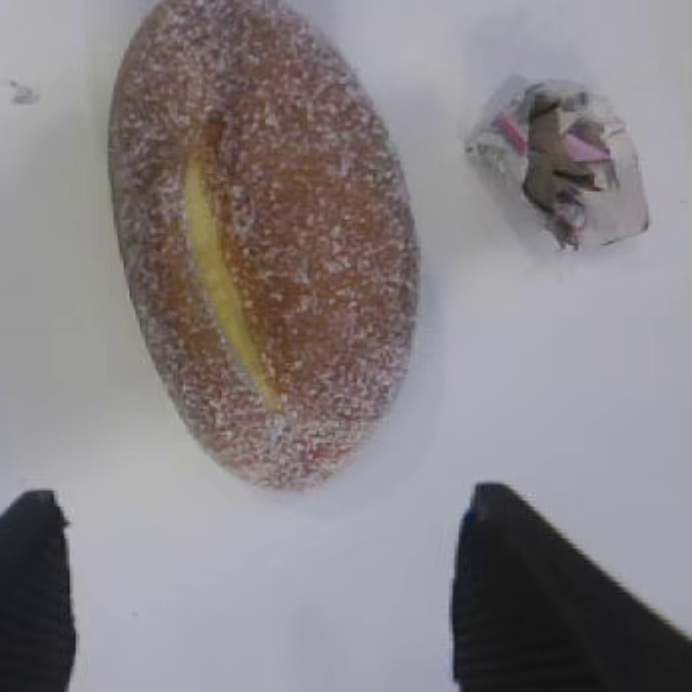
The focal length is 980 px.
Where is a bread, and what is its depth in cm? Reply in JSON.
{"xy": [262, 216], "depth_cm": 18.7}
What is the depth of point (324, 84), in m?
0.193
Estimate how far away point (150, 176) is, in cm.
18.9
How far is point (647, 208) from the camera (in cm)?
25.6
